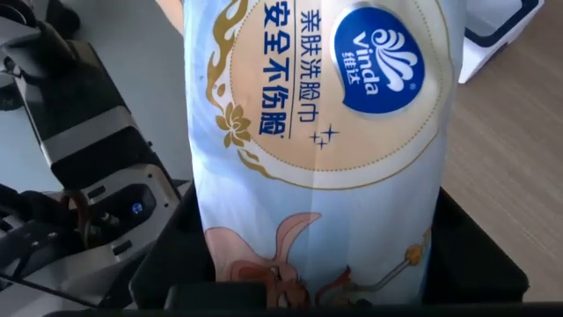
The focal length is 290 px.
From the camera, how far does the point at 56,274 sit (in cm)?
37.4

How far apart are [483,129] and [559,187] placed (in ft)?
0.344

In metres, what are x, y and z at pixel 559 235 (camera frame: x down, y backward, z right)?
(0.091, -0.325, 0.320)

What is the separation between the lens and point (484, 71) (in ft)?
1.337

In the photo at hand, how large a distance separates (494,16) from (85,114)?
0.648 m

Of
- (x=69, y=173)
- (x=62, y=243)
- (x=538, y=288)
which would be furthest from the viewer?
(x=69, y=173)

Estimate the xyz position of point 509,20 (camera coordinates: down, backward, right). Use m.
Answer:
(-0.169, -0.352, 0.284)

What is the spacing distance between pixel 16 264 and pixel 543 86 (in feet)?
2.389

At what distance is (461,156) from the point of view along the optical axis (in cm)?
37.4

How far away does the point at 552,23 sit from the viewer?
16.18 inches

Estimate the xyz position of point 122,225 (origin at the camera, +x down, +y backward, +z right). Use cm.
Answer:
(11.1, -45.7, -25.5)

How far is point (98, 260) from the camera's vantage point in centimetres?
40.3

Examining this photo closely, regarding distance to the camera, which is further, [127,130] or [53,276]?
[127,130]

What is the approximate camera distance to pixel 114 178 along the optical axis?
475 millimetres

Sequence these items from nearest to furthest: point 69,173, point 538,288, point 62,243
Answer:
point 538,288, point 62,243, point 69,173

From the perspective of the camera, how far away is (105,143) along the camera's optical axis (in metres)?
0.490

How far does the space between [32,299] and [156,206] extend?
0.184m

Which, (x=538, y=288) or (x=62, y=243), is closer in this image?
(x=538, y=288)

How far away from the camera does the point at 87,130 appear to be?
494 mm

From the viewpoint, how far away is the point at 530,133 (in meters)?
0.368

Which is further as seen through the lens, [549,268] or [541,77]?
[541,77]

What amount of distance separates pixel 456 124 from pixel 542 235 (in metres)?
0.161

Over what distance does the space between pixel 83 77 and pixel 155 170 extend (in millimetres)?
238
